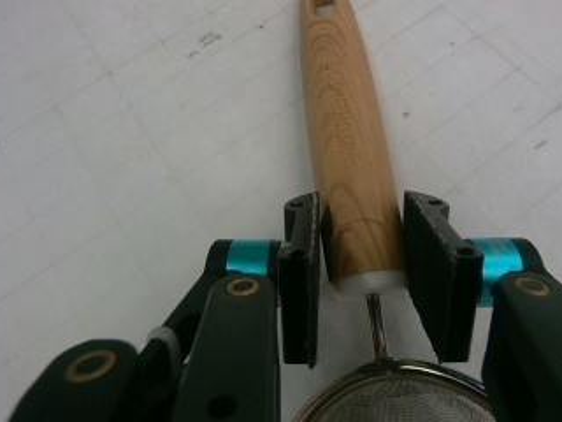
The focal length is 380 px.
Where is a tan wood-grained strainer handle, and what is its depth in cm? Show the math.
Position in the image: (350, 148)
Endpoints: (310, 143), (383, 131)
Size in pixels = √((383 - 310)² + (143 - 131)²) = 74 px
Actual size ≈ 1.9 cm
Distance from the camera = focal length × actual size / size in pixels = 380 × 1.9 / 74 = 9.8 cm
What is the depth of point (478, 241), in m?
0.077
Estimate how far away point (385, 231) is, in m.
0.085
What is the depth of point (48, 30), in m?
0.158
